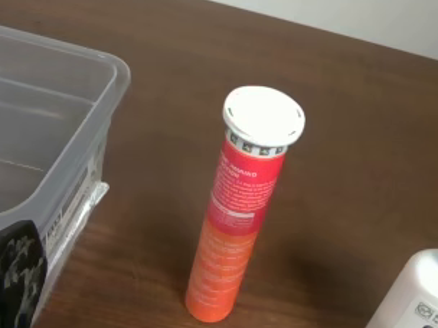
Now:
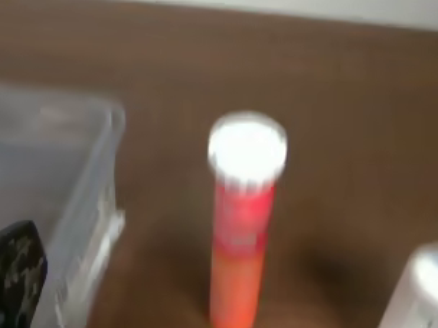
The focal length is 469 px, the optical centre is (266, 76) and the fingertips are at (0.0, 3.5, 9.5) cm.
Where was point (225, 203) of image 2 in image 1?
[231, 167]
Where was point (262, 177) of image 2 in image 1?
[277, 144]
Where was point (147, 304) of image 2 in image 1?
[120, 278]
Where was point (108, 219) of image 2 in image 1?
[93, 182]
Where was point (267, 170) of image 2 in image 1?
[283, 138]
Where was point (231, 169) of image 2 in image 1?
[245, 129]
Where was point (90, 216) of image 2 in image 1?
[78, 172]
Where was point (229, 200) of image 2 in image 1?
[237, 164]
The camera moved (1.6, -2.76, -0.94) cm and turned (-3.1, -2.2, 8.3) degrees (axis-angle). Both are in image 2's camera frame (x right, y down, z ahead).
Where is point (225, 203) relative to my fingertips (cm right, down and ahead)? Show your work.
Same point in image 1: (231, 167)
Lens distortion: small
Corrected for the turn = (231, 167) rotated by (3.1, 2.2, -8.3) degrees = (261, 144)
Disparity in y = 144 − 203 = -59 px
Pixels from centre = 144 − 76 = 68 px
Depth = (focal length × move down − pixels from centre × move ahead) / disparity = (469 × (-2.76) − 68 × (-0.94)) / (-59) = (-1294.44 − (-63.92)) / (-59) = -1230.52 / (-59) = 20.9 cm
Right of the camera = (x − centre x) × depth / focal length = (225 − 266) × 20.9 / 469 = -1.8 cm
Down from the camera = (y − centre y) × depth / focal length = (203 − 76) × 20.9 / 469 = 5.7 cm
Offset = (right, down, depth) − fingertips = (-1.8, 5.7, 20.9) − (0.0, 3.5, 9.5) = (-1.8, 2.2, 11.4) cm
Between the fingers? no
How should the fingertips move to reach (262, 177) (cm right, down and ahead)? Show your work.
Same point in image 1: (277, 144)
Lens distortion: small
Corrected for the turn = (277, 144) rotated by (3.1, 2.2, -8.3) degrees = (303, 115)
Disparity in y = 115 − 177 = -62 px
Pixels from centre = 115 − 76 = 39 px
Depth = (focal length × move down − pixels from centre × move ahead) / disparity = (469 × (-2.76) − 39 × (-0.94)) / (-62) = (-1294.44 − (-36.66)) / (-62) = -1257.78 / (-62) = 20.3 cm
Right of the camera = (x − centre x) × depth / focal length = (262 − 266) × 20.3 / 469 = -0.2 cm
Down from the camera = (y − centre y) × depth / focal length = (177 − 76) × 20.3 / 469 = 4.4 cm
Offset = (right, down, depth) − fingertips = (-0.2, 4.4, 20.3) − (0.0, 3.5, 9.5) = (-0.2, 0.9, 10.8) cm
Between the fingers? no
